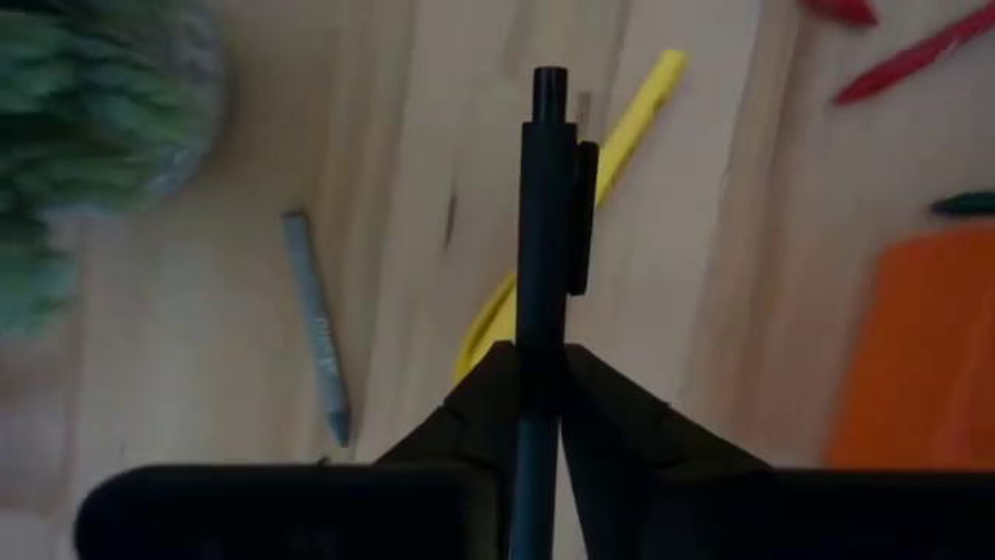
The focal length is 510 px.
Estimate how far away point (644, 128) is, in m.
0.17
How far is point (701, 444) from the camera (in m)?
0.06
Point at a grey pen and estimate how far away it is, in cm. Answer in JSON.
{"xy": [296, 220], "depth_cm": 18.0}
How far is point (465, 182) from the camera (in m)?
0.18
